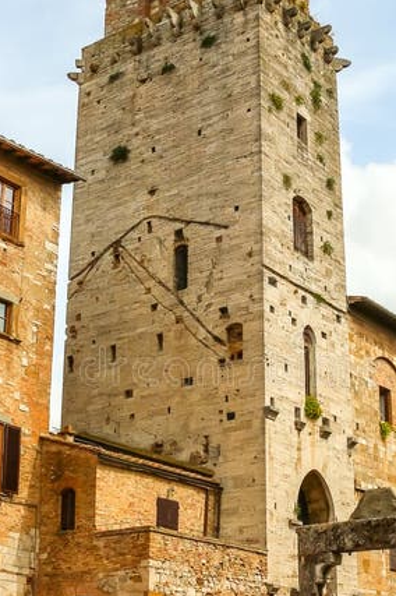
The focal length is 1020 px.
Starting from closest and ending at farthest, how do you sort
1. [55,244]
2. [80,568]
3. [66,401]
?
[80,568] < [55,244] < [66,401]

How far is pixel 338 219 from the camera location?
1235 inches

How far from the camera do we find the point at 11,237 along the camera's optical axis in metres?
24.3

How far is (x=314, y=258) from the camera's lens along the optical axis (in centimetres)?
2971

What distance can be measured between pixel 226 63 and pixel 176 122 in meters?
2.28

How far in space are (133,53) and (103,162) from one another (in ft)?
12.4

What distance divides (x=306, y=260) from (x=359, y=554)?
27.9 feet

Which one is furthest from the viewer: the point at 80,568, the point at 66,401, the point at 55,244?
the point at 66,401

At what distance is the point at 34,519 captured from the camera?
74.0 feet

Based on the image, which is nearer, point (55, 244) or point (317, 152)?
point (55, 244)

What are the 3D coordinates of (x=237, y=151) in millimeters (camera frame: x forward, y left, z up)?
(29066, -1138, 4139)

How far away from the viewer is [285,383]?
1056 inches

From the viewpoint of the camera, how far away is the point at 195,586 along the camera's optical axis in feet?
69.7

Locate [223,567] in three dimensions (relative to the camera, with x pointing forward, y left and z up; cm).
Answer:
(2228, -57, -598)

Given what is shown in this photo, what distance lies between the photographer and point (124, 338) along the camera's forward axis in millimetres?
29538

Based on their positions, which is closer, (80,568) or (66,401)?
(80,568)

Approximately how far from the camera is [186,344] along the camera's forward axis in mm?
28038

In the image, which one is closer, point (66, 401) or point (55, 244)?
point (55, 244)

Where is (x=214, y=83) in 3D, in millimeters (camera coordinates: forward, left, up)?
(30600, -490, 6363)

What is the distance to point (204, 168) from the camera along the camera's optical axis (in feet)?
97.5

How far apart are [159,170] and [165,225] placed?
191cm

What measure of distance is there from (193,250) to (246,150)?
10.5 ft

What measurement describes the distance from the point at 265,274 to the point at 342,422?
504cm
